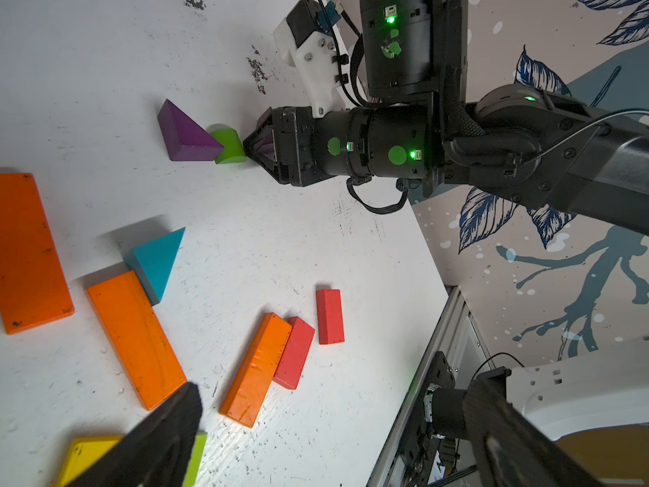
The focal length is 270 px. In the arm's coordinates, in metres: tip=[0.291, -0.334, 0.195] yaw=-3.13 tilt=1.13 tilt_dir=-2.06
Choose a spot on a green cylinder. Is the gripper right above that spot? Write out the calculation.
Green cylinder: pixel (226, 136)
Going straight down, the gripper lands at: (164, 385)
Gap right in the picture ≈ 0.000 m
Gap up in the picture ≈ 0.219 m
Picture right, in the arm's axes = (cos(yaw), sin(yaw)) = (cos(-3.13), sin(-3.13)) = (-1.000, -0.012)
Picture up, in the arm's axes = (-sin(yaw), cos(yaw)) = (0.012, -1.000)
Move = gap right * picture right + gap up * picture up = 0.000 * (-1.000, -0.012) + 0.219 * (0.012, -1.000) = (0.003, -0.219) m
Goal = tip + move = (0.291, -0.334) + (0.003, -0.219) = (0.294, -0.553) m
Length of the move = sqrt(0.003^2 + (-0.219)^2) = 0.219 m
Lined up (within 0.02 m)? 0.219 >= 0.02, so no
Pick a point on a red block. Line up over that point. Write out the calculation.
Red block: pixel (299, 340)
Going straight down, the gripper lands at: (164, 385)
Gap right in the picture ≈ 0.117 m
Gap up in the picture ≈ 0.038 m
Picture right, in the arm's axes = (cos(yaw), sin(yaw)) = (cos(-3.13), sin(-3.13)) = (-1.000, -0.012)
Picture up, in the arm's axes = (-sin(yaw), cos(yaw)) = (0.012, -1.000)
Move = gap right * picture right + gap up * picture up = 0.117 * (-1.000, -0.012) + 0.038 * (0.012, -1.000) = (-0.117, -0.039) m
Goal = tip + move = (0.291, -0.334) + (-0.117, -0.039) = (0.174, -0.373) m
Length of the move = sqrt((-0.117)^2 + (-0.039)^2) = 0.123 m
Already lined up (within 0.02 m)? 0.123 >= 0.02, so no
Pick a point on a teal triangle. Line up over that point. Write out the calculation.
Teal triangle: pixel (151, 259)
Going straight down, the gripper lands at: (164, 385)
Gap right in the picture ≈ -0.037 m
Gap up in the picture ≈ 0.077 m
Picture right, in the arm's axes = (cos(yaw), sin(yaw)) = (cos(-3.13), sin(-3.13)) = (-1.000, -0.012)
Picture up, in the arm's axes = (-sin(yaw), cos(yaw)) = (0.012, -1.000)
Move = gap right * picture right + gap up * picture up = -0.037 * (-1.000, -0.012) + 0.077 * (0.012, -1.000) = (0.038, -0.077) m
Goal = tip + move = (0.291, -0.334) + (0.038, -0.077) = (0.329, -0.411) m
Length of the move = sqrt(0.038^2 + (-0.077)^2) = 0.086 m
Already lined up (within 0.02 m)? 0.086 >= 0.02, so no
